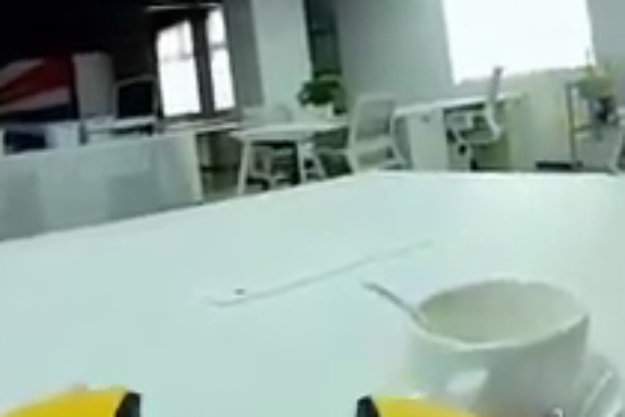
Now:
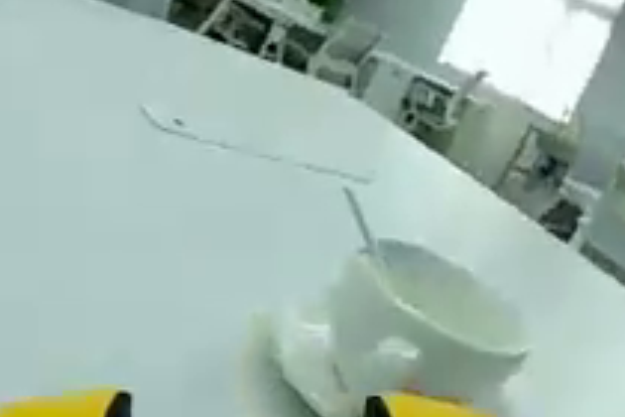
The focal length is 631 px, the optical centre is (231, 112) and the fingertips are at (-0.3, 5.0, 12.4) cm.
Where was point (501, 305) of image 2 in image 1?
[546, 289]
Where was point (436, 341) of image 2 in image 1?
[496, 355]
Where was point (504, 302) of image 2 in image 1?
[548, 285]
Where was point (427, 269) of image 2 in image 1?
[468, 300]
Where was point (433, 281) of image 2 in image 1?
[477, 307]
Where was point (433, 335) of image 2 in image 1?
[490, 352]
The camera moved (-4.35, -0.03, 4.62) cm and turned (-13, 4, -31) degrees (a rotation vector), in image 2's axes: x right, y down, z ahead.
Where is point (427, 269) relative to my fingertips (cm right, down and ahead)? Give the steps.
Same point in image 1: (468, 300)
Lens distortion: significant, but it mostly cancels in the depth
With the camera's turn undone = (468, 300) rotated by (13, -4, 31) degrees = (325, 232)
Shift in x = 325 - 427 = -102 px
Pixels from centre = 325 - 231 = 94 px
Depth = (focal length * move right - pixels from centre * move ahead) / shift = (631 * (-4.35) - 94 * 4.62) / (-102) = (-2744.85 - 434.28) / (-102) = -3179.13 / (-102) = 31.2 cm
Right of the camera ≈ 10.2 cm
Down from the camera ≈ 8.2 cm
Offset = (right, down, depth) - fingertips = (10.2, 8.2, 31.2) - (-0.3, 5.0, 12.4) = (10.5, 3.2, 18.8) cm
Between the fingers? no
